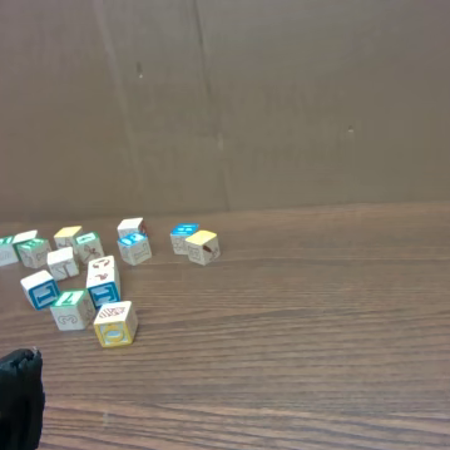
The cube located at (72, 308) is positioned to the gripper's left.
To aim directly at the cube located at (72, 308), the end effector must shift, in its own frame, down.
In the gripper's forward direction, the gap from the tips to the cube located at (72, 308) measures 26.4 cm.
